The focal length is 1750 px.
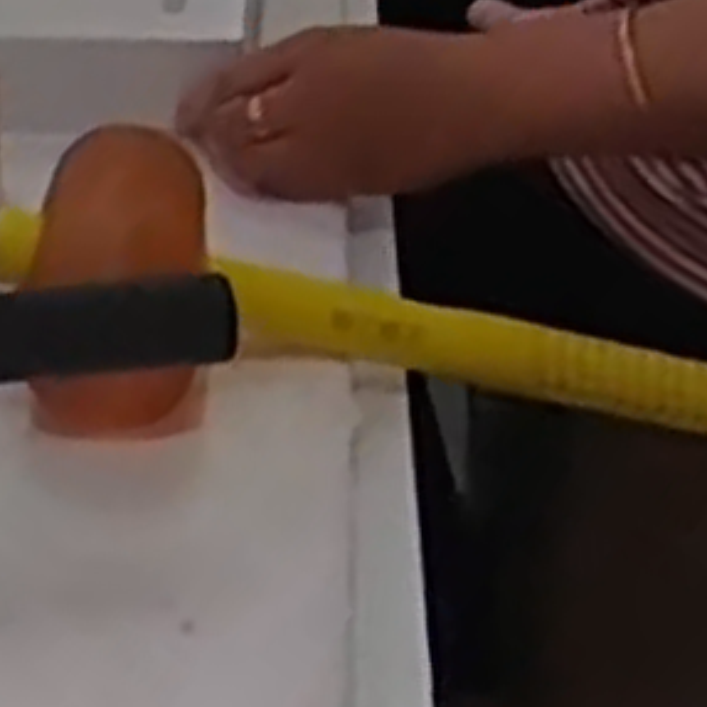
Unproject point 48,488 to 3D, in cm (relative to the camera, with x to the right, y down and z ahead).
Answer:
(-10.8, 4.8, 60.9)

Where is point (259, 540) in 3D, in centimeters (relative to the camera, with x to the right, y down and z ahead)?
(-3.3, 6.5, 60.7)

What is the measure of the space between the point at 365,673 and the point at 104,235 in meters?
0.182

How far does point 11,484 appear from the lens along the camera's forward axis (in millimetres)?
609

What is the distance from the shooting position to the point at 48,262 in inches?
24.96

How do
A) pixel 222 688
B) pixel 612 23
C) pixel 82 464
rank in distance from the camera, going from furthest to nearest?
1. pixel 612 23
2. pixel 82 464
3. pixel 222 688

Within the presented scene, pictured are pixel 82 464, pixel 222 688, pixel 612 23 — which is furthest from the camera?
pixel 612 23

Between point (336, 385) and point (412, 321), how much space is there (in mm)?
39

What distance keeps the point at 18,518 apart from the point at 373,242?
24.6 centimetres

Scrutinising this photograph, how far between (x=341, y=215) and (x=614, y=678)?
54.5 centimetres

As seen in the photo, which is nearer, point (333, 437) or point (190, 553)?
point (190, 553)

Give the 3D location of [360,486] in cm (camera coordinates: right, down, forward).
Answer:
(0.2, 4.9, 65.0)

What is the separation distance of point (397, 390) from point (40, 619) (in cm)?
19.3

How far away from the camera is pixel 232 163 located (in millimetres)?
777

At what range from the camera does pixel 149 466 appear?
0.619 metres

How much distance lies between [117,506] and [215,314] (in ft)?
0.446

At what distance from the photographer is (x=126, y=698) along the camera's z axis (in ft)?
1.783

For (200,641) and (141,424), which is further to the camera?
(141,424)

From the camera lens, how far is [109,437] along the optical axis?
633 millimetres

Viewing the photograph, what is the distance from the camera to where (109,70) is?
790 millimetres

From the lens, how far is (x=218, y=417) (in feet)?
2.105

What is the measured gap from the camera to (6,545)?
589 mm

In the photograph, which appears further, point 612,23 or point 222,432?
point 612,23
